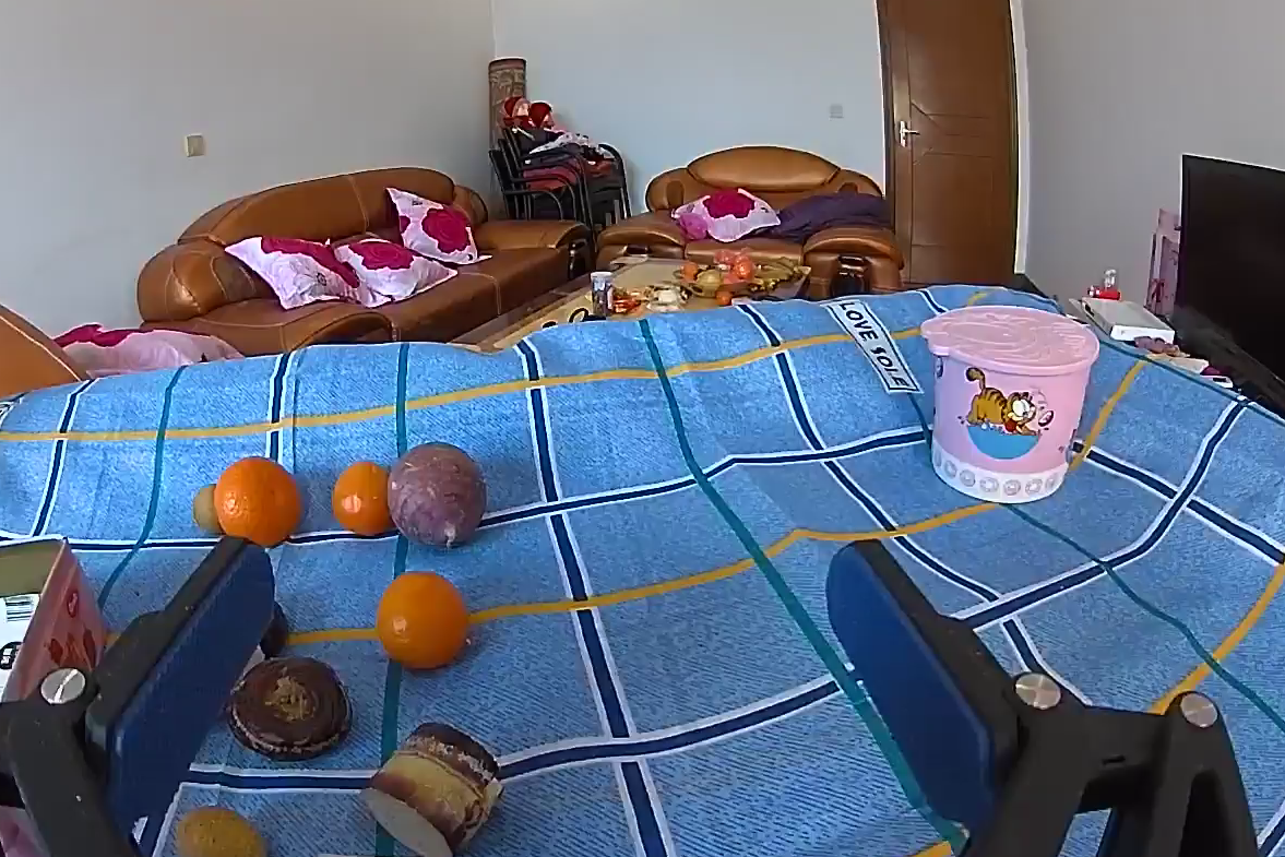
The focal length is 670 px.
When swapping the small tan-brown round fruit at [222, 846] and the purple round fruit at [433, 481], which object travels toward the right of the frame: the small tan-brown round fruit at [222, 846] or the purple round fruit at [433, 481]?
a) the small tan-brown round fruit
b) the purple round fruit
Answer: a
To bring the small tan-brown round fruit at [222, 846] toward the purple round fruit at [433, 481], should the gripper drag it rightward in the image?
a) no
b) yes
Answer: b
Which of the small tan-brown round fruit at [222, 846] or the purple round fruit at [433, 481] would a wiper moving downward from the image's top border reach sooner?
a) the small tan-brown round fruit
b) the purple round fruit
Answer: b
If the picture were mirrored top-to-bottom, would the purple round fruit at [433, 481] then sit nearer the top edge than the small tan-brown round fruit at [222, 846]?
a) yes
b) no
Answer: b
If the small tan-brown round fruit at [222, 846] were perfectly sharp in this shot, would any blur on the purple round fruit at [433, 481] come from it being in front of the focus or behind the focus?
a) in front of the focus
b) behind the focus
Answer: b
